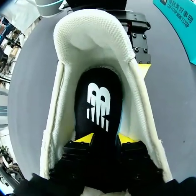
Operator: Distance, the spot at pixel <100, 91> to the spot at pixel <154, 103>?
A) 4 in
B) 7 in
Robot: A
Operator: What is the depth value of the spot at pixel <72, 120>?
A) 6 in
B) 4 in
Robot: B
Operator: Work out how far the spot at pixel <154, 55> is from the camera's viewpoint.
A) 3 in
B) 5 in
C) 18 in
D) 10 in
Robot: B
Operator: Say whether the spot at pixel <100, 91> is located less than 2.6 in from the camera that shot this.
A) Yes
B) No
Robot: B
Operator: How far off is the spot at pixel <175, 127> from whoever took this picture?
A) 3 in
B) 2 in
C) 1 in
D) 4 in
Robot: D
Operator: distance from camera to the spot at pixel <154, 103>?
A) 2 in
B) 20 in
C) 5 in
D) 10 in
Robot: C
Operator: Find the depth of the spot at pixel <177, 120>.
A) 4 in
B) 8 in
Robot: A
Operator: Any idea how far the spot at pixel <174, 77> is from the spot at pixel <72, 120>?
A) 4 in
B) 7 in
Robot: B
